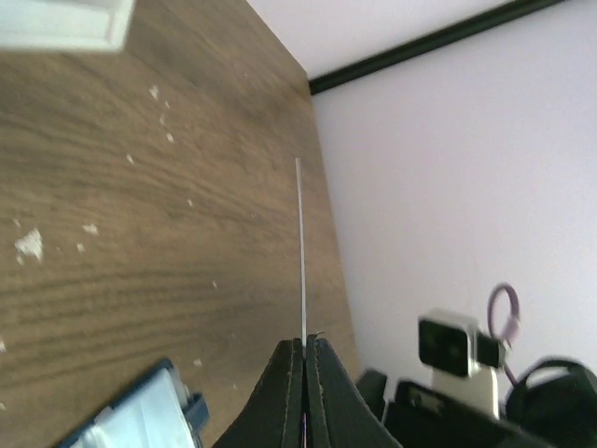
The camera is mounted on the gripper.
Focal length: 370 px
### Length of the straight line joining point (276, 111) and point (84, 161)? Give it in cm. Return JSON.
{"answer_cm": 41.2}

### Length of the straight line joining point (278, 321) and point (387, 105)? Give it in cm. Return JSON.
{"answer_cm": 57.7}

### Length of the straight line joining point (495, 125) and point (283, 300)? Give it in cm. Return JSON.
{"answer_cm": 56.4}

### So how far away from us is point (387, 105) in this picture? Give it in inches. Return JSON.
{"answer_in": 32.6}

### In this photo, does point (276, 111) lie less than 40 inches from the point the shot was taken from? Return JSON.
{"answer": true}

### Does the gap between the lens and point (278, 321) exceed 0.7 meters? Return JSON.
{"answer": false}

